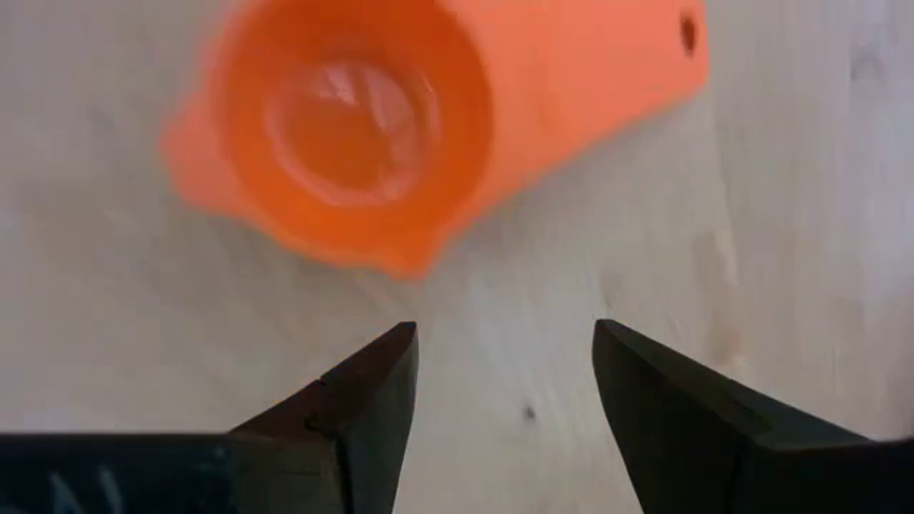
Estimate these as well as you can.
Compared with the fingertips, the orange cup @ <380, 122> sits off to the side by 3.1 cm left.
In the wrist camera image, pointing straight at the orange cup @ <380, 122> requires the gripper to move up.
